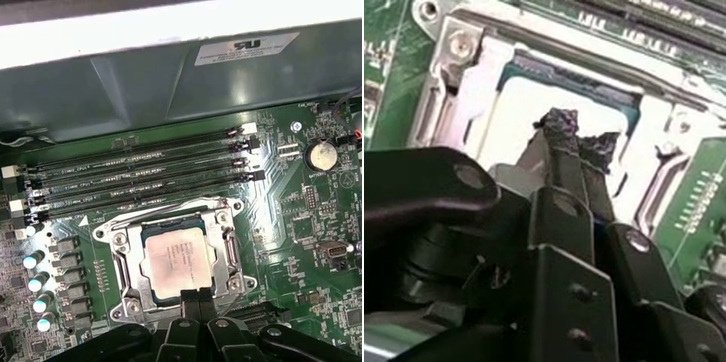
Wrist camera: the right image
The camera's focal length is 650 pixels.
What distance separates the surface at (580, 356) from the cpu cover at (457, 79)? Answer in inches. It's about 5.1in.
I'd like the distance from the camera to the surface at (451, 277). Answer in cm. Roughly 10.7cm.
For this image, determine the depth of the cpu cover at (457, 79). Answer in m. Roughly 0.194m.
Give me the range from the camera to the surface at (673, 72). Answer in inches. Its depth is about 7.5in.
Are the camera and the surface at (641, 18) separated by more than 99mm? yes
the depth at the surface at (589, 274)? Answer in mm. Looks like 98mm.
